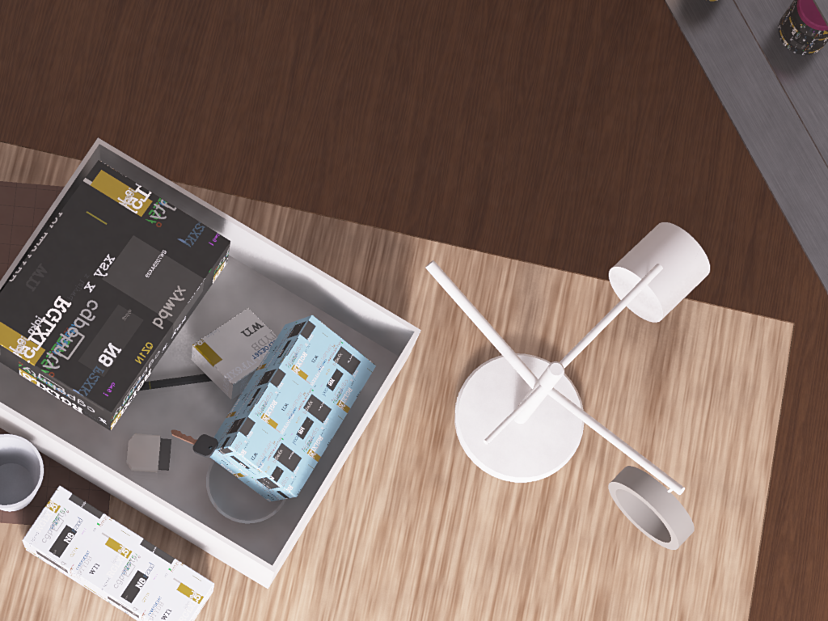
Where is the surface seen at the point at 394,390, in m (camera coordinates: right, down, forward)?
(-0.021, 0.089, 2.341)

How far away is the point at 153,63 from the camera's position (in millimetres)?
3381

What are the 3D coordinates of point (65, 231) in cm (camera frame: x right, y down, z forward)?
(-36.0, -8.2, 219.1)

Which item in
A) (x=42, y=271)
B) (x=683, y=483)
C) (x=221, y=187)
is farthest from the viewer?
(x=221, y=187)

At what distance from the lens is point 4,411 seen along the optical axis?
2171 millimetres

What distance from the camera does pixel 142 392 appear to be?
90.63 inches

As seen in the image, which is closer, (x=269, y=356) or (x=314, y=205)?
(x=269, y=356)

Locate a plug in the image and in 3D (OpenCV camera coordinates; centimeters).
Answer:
(149, 453), at (-28.5, 15.3, 227.5)

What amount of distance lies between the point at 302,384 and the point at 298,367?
0.02 m

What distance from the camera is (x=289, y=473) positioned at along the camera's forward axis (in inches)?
86.33

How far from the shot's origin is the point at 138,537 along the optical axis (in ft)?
7.21

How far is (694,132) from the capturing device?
136.25 inches

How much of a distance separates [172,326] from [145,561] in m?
0.25

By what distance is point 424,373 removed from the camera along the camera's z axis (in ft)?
7.71

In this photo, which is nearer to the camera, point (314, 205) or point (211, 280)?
point (211, 280)

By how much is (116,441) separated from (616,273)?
1.863ft

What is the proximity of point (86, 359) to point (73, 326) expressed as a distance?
38 mm

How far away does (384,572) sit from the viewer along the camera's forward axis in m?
2.29
